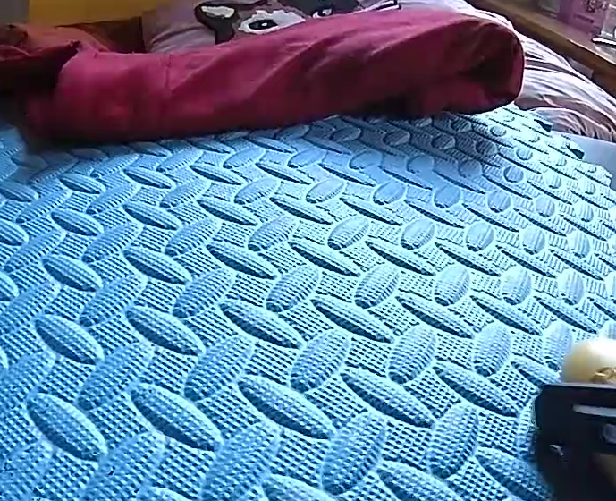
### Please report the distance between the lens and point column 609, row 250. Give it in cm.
26.5 centimeters.

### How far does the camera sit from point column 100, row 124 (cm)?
26.7 centimeters.

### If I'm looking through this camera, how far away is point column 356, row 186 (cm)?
26.3 centimeters.

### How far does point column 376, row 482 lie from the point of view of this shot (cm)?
13.3 centimeters.

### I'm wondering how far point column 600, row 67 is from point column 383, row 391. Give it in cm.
94.9 centimeters.

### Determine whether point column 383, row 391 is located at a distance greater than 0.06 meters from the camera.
Yes.

